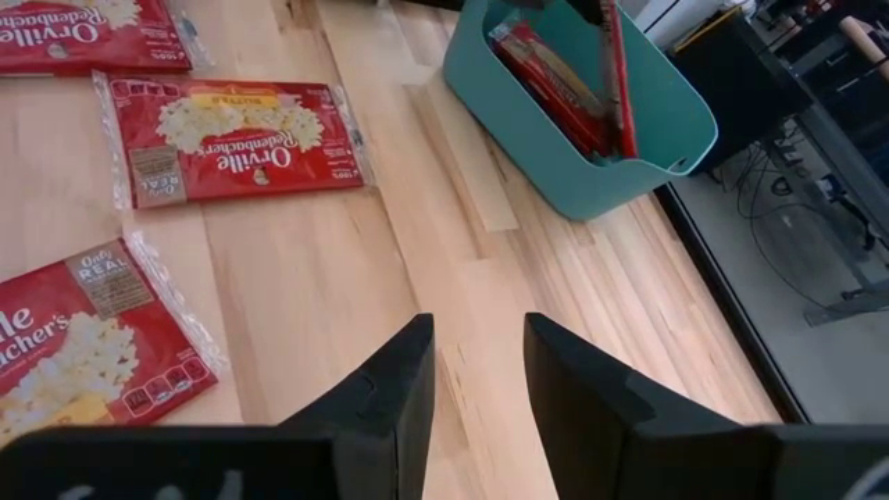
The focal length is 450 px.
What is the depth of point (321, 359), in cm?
30.0
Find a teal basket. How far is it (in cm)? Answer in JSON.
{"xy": [585, 188], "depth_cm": 42.9}
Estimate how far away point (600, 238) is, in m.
0.491
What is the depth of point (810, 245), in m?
2.677
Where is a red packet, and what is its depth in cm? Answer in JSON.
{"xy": [103, 365], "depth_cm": 23.4}
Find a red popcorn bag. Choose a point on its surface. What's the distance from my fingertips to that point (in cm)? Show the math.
Where the fingertips would meet: at (484, 330), depth ≈ 10.9 cm
Red popcorn bag: at (214, 139), depth ≈ 31.8 cm
Ahead = object depth − fingertip depth = 31.8 − 10.9 = 20.9 cm
Right of the fingertips ≈ -17.1 cm
Down from the fingertips ≈ -10.0 cm
Total distance = √(ahead² + right² + down²) = √(20.9² + (-17.1)² + (-10.0)²) = 28.8 cm
